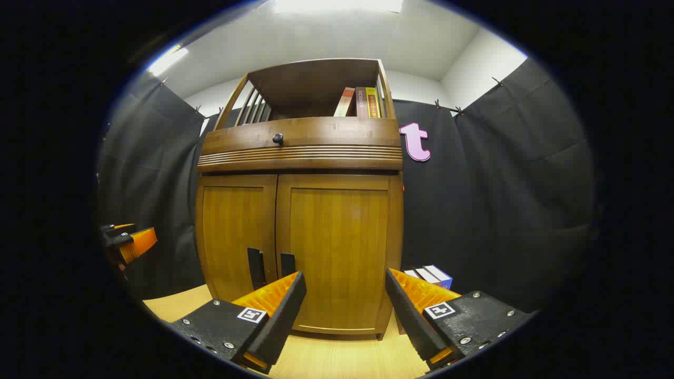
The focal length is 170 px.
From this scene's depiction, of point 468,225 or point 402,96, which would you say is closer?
point 468,225

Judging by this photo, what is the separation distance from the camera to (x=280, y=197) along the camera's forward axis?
38.2 centimetres

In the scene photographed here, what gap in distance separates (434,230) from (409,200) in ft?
0.857

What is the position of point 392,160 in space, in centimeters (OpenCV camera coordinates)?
(12.1, -8.6, 36.5)

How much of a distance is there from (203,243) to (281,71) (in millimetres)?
838

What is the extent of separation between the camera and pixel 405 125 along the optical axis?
0.956 m

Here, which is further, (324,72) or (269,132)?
(324,72)

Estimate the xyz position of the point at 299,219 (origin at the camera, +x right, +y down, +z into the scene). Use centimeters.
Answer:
(-9.0, 6.6, 37.3)

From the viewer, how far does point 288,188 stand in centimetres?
38.3

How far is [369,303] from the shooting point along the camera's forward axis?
1.094ft

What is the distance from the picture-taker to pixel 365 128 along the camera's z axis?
387 mm

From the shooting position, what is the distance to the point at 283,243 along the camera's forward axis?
0.368 metres

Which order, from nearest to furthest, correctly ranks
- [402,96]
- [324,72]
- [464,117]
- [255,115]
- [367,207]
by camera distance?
[367,207], [324,72], [255,115], [464,117], [402,96]

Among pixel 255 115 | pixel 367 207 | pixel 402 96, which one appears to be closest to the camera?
pixel 367 207

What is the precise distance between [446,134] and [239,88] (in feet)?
4.153

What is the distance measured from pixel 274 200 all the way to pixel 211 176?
23.7cm

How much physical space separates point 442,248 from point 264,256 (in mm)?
949

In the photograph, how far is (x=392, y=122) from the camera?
0.389 metres

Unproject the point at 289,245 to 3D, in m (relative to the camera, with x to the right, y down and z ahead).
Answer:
(-0.116, 0.138, 0.367)

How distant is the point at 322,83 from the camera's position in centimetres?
65.2

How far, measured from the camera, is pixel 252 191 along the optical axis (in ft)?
1.279

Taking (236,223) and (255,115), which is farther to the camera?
(255,115)

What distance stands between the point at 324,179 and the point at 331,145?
9.3 centimetres
